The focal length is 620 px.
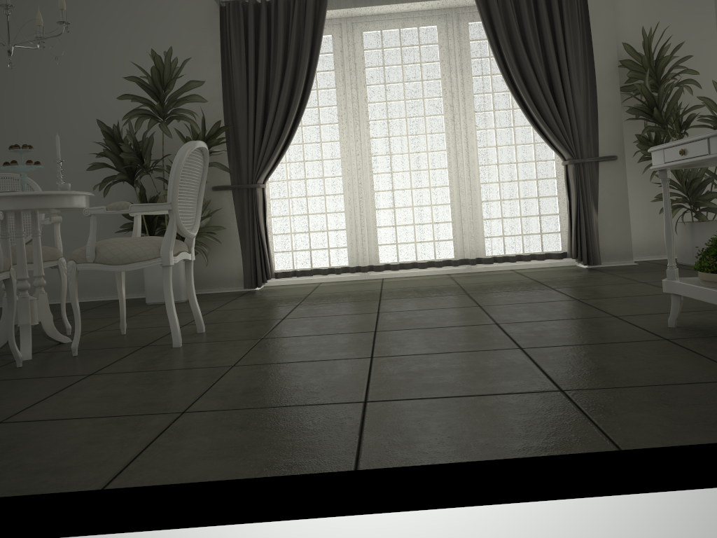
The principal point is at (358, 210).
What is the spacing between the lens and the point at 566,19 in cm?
530

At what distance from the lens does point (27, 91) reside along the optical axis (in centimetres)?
580

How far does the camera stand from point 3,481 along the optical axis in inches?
59.7

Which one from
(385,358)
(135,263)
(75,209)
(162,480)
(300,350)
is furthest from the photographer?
(75,209)

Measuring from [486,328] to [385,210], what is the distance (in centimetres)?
266

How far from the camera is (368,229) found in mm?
5599

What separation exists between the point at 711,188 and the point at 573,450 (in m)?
4.57

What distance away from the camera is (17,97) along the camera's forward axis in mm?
5801

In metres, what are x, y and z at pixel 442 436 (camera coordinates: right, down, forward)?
(0.22, 0.59, 1.60)

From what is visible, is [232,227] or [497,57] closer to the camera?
[497,57]

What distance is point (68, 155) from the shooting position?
577cm

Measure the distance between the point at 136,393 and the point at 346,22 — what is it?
411cm

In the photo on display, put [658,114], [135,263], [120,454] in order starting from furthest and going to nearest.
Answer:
[658,114], [135,263], [120,454]

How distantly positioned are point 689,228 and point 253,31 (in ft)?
13.2

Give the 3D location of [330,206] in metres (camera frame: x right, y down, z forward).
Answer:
(-0.25, -0.04, 5.60)

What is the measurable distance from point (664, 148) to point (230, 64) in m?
3.90

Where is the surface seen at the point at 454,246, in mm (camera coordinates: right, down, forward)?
(850, 315, 5460)

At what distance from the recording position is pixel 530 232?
18.1 ft

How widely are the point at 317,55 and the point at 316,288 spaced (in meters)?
2.04

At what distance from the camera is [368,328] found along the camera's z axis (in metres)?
3.27

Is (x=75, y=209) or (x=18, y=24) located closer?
(x=75, y=209)

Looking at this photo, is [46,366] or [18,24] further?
[18,24]

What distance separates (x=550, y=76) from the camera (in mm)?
5412
